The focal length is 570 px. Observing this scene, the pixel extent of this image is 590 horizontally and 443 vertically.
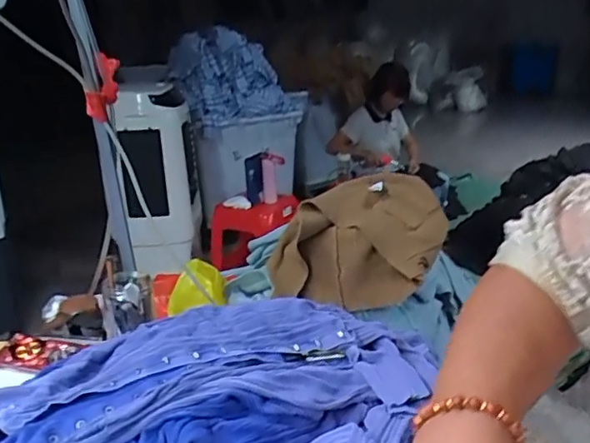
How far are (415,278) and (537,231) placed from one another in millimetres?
683

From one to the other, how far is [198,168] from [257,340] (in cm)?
214.6

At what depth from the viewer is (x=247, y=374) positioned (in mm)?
734

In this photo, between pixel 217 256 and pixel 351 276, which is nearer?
pixel 351 276

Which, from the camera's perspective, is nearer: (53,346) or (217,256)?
(53,346)

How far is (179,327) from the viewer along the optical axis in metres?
0.798

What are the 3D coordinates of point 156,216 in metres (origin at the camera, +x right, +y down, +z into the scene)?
(-0.599, -0.023, 2.439)

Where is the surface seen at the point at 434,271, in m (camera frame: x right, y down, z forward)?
(0.278, 0.099, 1.125)

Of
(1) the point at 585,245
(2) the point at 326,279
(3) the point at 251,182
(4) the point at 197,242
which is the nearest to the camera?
(1) the point at 585,245

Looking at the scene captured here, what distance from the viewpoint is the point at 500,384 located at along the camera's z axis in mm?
322

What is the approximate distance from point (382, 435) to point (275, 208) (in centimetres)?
185.8

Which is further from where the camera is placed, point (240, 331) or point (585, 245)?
point (240, 331)

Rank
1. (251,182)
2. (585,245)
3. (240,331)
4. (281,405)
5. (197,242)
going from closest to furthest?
(585,245) → (281,405) → (240,331) → (251,182) → (197,242)

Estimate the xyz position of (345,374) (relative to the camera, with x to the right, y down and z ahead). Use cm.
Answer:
(7.0, 21.4, 79.0)

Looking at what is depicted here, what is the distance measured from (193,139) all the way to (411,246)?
189.6 cm

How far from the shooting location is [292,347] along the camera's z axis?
32.46 inches

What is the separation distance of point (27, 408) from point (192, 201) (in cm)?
214.1

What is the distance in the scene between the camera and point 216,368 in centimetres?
73.5

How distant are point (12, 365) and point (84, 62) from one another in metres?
0.539

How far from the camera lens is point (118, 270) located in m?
0.959

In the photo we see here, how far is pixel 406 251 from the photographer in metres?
1.074

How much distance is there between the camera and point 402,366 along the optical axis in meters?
0.805

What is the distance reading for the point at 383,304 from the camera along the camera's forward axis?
3.628ft
